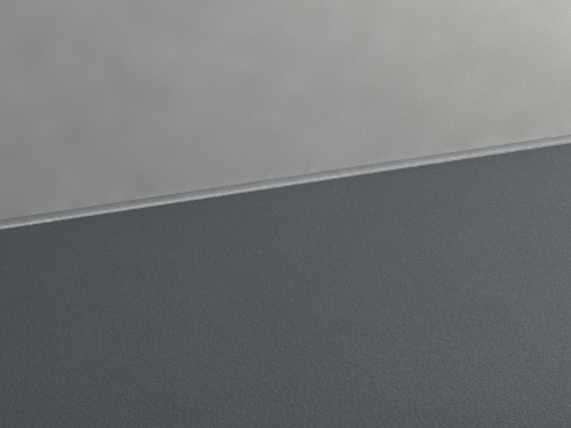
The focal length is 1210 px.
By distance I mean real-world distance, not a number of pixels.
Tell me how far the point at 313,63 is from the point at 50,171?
120cm

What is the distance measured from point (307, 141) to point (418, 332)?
1.31 m

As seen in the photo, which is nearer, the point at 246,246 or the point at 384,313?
the point at 384,313

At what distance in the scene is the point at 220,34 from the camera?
502 centimetres

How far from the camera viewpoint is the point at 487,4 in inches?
205

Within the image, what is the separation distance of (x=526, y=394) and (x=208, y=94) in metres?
1.96

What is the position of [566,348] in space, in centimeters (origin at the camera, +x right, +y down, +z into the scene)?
(98, 47, 418)

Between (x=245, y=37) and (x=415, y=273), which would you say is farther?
(x=245, y=37)

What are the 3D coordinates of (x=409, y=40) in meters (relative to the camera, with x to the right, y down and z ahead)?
(0.54, -0.76, 5.20)

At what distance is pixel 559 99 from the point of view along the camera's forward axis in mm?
5492

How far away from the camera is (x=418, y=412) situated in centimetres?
393

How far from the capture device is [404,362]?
4.18 m

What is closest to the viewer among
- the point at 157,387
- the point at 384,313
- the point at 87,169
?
the point at 157,387

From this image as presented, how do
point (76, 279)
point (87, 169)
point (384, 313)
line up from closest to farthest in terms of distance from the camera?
point (384, 313)
point (76, 279)
point (87, 169)

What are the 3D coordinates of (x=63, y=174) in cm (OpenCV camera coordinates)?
(-94, -17, 517)

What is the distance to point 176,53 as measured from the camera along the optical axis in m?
5.02

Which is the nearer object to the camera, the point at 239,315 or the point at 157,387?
the point at 157,387

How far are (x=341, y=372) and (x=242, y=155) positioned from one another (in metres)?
1.45

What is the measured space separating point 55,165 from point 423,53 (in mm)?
1654

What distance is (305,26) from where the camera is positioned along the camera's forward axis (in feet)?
16.6

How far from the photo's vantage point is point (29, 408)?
4.10 meters

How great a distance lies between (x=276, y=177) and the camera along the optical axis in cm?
538

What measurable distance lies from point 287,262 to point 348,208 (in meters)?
0.50
